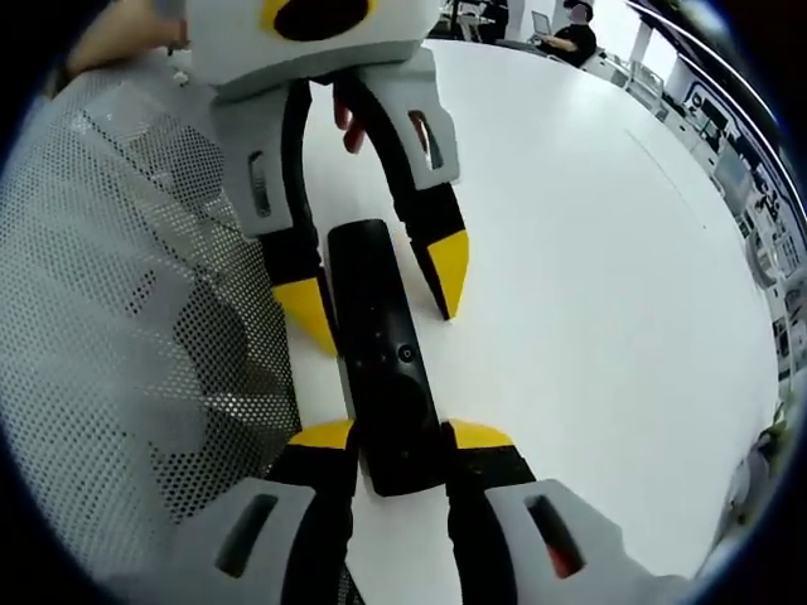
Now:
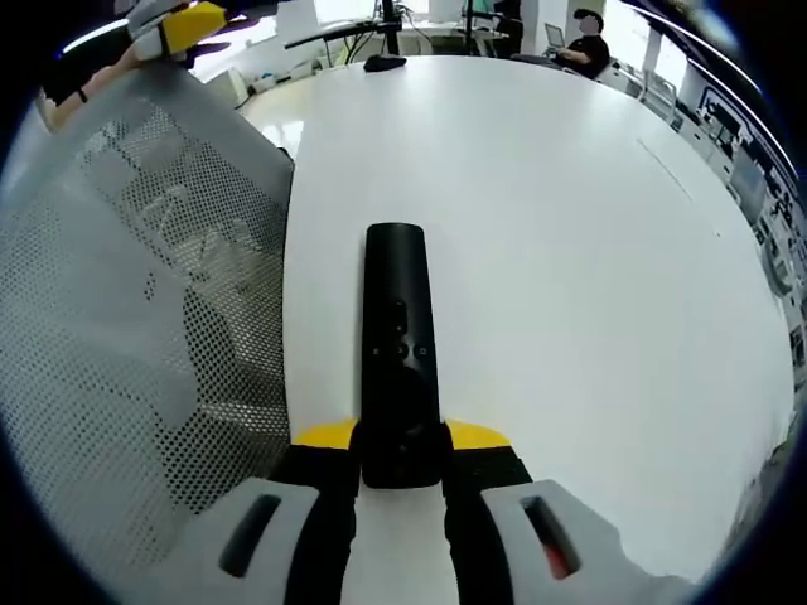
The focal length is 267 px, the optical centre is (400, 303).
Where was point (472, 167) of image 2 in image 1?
[467, 154]
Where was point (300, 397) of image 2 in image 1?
[306, 398]
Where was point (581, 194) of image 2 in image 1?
[575, 185]
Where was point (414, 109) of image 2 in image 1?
hidden
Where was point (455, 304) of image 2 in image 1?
hidden
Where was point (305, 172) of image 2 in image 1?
hidden
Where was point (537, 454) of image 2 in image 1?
[543, 440]
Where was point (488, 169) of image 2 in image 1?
[484, 157]
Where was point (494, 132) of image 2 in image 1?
[487, 120]
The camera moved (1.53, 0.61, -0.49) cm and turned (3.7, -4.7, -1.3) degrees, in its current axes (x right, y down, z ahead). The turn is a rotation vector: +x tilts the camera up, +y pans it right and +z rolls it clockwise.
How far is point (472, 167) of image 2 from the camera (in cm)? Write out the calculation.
In image 1: (467, 154)
Lens distortion: too large to triangulate
Estimated depth ≈ 22.0 cm
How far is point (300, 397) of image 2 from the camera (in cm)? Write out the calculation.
In image 1: (306, 398)
Lens distortion: too large to triangulate
Estimated depth ≈ 13.7 cm
